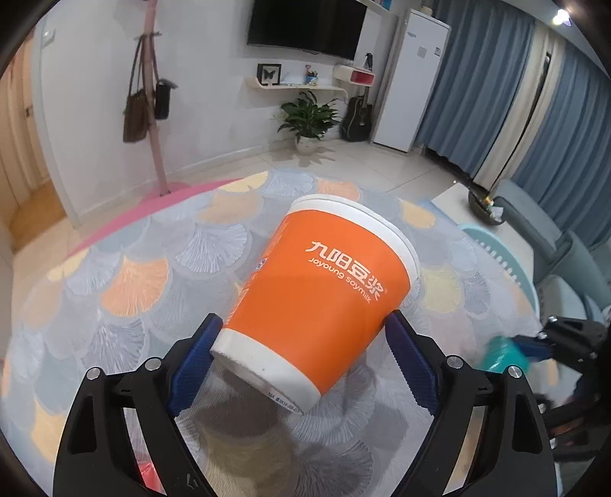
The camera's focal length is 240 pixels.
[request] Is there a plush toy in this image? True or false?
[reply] False
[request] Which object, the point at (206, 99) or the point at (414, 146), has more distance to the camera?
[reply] The point at (414, 146)
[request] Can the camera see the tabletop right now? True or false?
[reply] True
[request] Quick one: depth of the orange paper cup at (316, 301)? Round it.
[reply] 9 cm
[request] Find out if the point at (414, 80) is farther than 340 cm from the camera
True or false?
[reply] False
